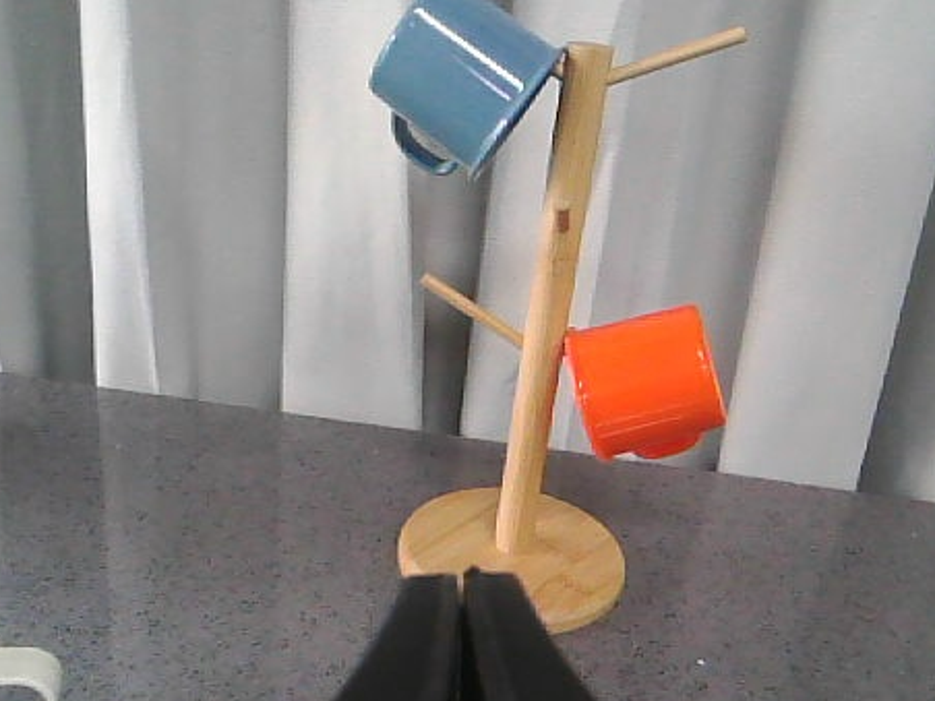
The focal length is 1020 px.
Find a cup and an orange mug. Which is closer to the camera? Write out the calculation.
Cup: pixel (460, 69), depth ≈ 44.9 cm
Orange mug: pixel (644, 375), depth ≈ 50.1 cm
Comparison: 44.9 < 50.1
Answer: cup
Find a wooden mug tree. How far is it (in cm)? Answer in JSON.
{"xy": [511, 528], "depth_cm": 57.3}
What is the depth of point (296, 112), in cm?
64.5
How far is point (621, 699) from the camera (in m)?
0.497
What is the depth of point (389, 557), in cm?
58.4
